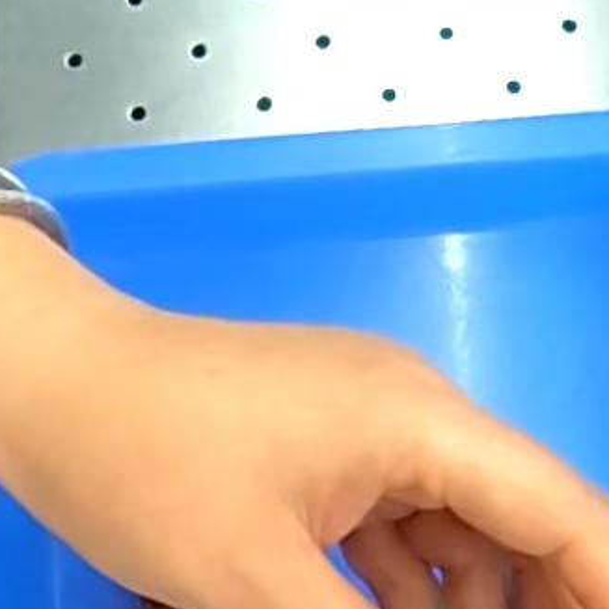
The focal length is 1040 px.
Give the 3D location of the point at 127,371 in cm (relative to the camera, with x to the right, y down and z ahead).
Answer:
(-3.1, 1.2, 18.8)

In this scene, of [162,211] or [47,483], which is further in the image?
[162,211]

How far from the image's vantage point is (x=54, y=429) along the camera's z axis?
0.605 ft

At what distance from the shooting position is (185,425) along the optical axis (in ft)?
0.60

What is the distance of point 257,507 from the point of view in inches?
7.15

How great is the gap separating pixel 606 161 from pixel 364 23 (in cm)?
9.5

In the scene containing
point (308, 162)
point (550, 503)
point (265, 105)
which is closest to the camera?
point (550, 503)

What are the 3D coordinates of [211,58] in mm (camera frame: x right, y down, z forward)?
(-29, -78, 339)

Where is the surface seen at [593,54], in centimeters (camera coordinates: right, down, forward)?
(9.2, -7.9, 32.7)

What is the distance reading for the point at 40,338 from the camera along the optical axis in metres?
0.20

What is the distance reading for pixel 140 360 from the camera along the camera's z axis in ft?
0.62

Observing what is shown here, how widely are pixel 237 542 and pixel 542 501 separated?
0.05m

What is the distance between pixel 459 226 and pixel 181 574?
0.527ft

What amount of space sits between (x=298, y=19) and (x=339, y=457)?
0.645 feet

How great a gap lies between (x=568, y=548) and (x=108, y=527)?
0.08 meters

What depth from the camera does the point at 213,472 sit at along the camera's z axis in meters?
0.18

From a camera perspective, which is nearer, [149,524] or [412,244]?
[149,524]

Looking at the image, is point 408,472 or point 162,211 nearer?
point 408,472

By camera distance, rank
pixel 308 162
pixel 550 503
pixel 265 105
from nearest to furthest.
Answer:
pixel 550 503
pixel 308 162
pixel 265 105

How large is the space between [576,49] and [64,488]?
0.736ft

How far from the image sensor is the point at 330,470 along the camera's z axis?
0.18 metres

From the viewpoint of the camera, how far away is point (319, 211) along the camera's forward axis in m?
0.30

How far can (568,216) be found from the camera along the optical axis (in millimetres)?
306
